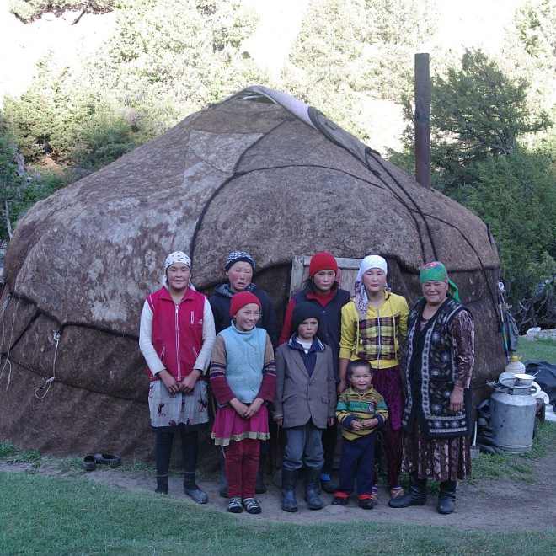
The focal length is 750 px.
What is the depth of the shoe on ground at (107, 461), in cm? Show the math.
Edge pixels: (94, 458), (121, 462)
Actual size ~ 18.6 cm
Size in pixels = sqrt((121 - 94)**2 + (462 - 458)**2) = 27 px
Depth = focal length * actual size / size in pixels = 750 * 18.6 / 27 = 516.7 cm
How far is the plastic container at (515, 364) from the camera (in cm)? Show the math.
Edge pixels: (505, 367), (525, 367)
Actual size ~ 16.1 cm
Size in pixels = 525 - 505 = 20 px
Depth = focal length * actual size / size in pixels = 750 * 16.1 / 20 = 603.8 cm
